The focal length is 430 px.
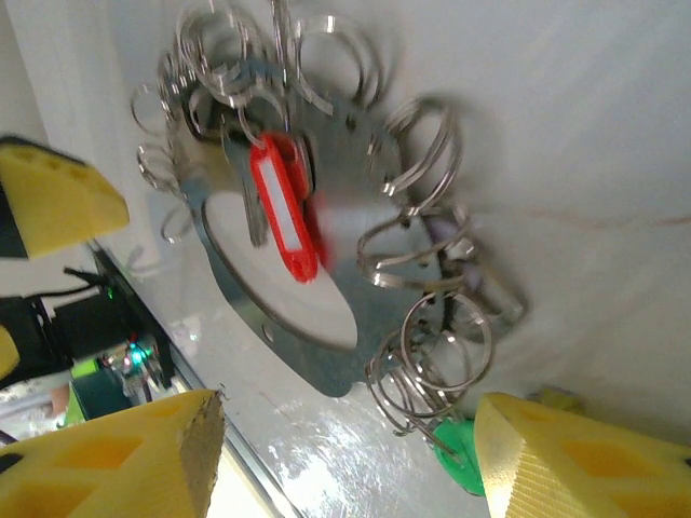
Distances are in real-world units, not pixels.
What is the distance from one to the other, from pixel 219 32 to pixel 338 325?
0.11 meters

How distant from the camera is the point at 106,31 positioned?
0.24 meters

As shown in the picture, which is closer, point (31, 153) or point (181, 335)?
point (31, 153)

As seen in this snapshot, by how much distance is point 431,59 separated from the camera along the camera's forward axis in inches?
3.46

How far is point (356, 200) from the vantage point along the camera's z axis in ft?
0.38

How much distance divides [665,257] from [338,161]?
0.253 feet

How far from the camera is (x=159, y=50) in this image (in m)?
0.19

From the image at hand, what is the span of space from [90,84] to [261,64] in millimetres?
249

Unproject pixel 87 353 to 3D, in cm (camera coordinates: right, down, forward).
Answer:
(-24.7, 9.1, 40.7)

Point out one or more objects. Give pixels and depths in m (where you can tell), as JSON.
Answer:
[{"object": "keyring", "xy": [356, 324]}, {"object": "red tag", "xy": [283, 205], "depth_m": 0.132}, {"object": "green tag", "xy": [459, 453], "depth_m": 0.114}]

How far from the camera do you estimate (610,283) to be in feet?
0.24

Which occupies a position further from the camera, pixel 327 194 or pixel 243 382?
pixel 243 382

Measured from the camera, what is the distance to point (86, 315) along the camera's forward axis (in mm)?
406

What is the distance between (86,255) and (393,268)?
0.58 meters

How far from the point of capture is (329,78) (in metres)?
0.11

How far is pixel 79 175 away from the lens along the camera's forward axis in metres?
0.21

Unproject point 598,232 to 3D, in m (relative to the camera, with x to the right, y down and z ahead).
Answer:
(0.045, -0.005, 0.074)

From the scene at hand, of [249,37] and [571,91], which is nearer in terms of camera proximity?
[571,91]
